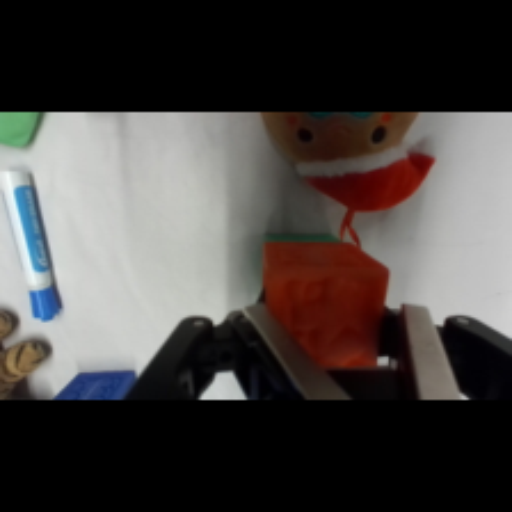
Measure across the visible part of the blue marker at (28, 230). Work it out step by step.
Actual span ≈ 12.2 cm
Endpoints: (13, 169), (51, 317)
Span in pixels = sqrt((51 - 13)^2 + (317 - 169)^2) = 153 px
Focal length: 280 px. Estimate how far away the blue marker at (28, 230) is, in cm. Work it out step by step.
Depth = focal length * actual span / span in pixels = 280 * 12.2 / 153 = 22.3 cm
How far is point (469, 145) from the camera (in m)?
0.210
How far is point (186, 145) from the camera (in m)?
0.214
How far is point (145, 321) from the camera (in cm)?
25.1
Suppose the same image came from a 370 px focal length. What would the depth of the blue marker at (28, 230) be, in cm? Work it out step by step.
Depth = focal length * actual span / span in pixels = 370 * 12.2 / 153 = 29.5 cm
